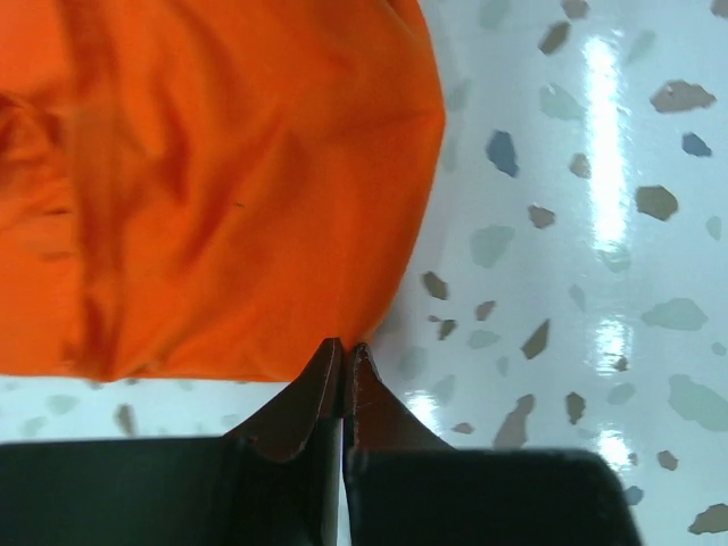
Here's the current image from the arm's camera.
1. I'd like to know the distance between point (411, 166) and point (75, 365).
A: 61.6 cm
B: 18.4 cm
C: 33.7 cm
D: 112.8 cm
B
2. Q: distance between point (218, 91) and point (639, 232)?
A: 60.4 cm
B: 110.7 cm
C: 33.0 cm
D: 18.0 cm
D
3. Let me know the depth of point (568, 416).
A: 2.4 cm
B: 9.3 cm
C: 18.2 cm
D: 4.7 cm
C
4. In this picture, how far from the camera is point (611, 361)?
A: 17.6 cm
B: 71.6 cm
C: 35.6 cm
A
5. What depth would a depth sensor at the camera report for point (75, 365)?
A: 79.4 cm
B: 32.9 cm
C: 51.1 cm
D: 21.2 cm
D
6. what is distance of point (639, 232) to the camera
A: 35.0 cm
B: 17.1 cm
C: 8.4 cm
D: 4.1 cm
B
